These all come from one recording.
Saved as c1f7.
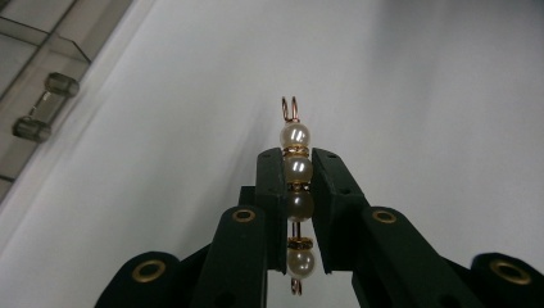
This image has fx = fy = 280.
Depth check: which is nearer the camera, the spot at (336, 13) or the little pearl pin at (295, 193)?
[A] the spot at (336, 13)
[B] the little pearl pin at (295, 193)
B
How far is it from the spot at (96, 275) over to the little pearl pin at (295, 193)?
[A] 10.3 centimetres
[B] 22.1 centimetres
A
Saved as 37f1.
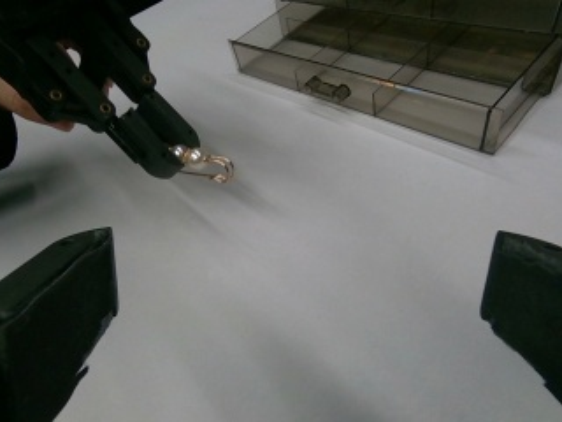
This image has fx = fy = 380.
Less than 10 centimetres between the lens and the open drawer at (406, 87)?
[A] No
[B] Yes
A
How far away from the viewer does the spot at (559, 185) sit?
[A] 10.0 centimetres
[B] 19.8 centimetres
B
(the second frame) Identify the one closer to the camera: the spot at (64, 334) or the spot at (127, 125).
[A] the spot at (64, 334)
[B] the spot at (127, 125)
A
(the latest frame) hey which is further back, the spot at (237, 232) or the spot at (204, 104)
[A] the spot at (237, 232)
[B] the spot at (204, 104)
B
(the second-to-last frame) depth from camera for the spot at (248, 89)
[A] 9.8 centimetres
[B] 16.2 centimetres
B
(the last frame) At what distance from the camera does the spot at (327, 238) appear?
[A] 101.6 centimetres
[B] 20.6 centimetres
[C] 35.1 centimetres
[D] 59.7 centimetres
B
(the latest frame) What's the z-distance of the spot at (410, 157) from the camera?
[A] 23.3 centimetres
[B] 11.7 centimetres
A
